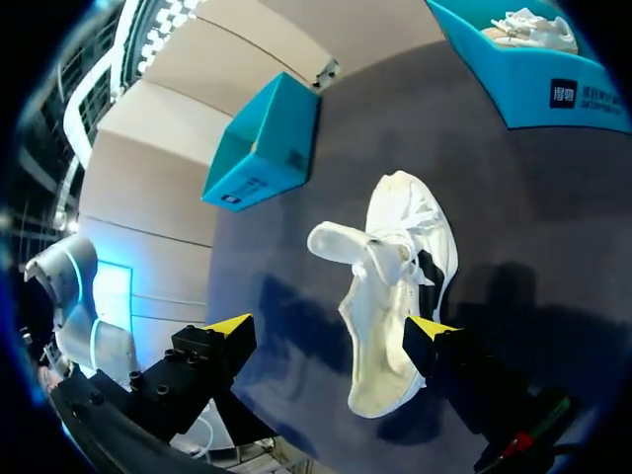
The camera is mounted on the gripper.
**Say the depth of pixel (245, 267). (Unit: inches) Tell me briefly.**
22.0 in.

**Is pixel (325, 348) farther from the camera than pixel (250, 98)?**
no

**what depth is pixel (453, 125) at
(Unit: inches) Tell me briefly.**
I'd say 9.7 in.

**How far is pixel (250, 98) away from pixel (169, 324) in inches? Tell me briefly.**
My estimate is 90.3 in.

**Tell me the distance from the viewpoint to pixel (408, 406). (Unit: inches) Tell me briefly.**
It's 8.3 in away.

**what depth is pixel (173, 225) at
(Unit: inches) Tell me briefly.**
Pixel (173, 225) sits about 54.6 in away.

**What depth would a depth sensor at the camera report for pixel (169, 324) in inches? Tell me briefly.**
The camera is 50.0 in from pixel (169, 324).

